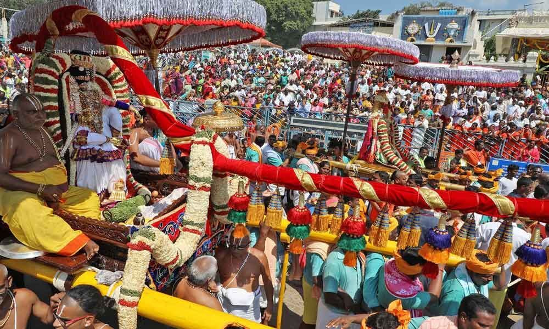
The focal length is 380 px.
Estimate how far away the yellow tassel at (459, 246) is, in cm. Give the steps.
Opposite edges: (460, 236), (455, 255)
Actual size ≈ 11.9 cm
Size in the image = √((460 - 455)² + (255 - 236)²) = 20 px
Depth = focal length · actual size / size in the image = 380 · 11.9 / 20 = 226.1 cm
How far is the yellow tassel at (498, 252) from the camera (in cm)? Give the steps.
Opposite edges: (486, 251), (511, 251)
Actual size ≈ 14.9 cm
Size in the image = 511 - 486 = 25 px
Depth = focal length · actual size / size in the image = 380 · 14.9 / 25 = 226.5 cm
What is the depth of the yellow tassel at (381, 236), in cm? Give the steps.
Opposite edges: (380, 225), (380, 247)
Actual size ≈ 14.8 cm
Size in the image = 247 - 225 = 22 px
Depth = focal length · actual size / size in the image = 380 · 14.8 / 22 = 255.6 cm
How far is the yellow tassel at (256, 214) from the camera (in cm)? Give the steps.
Opposite edges: (255, 205), (255, 226)
Actual size ≈ 15.0 cm
Size in the image = 226 - 205 = 21 px
Depth = focal length · actual size / size in the image = 380 · 15.0 / 21 = 271.4 cm
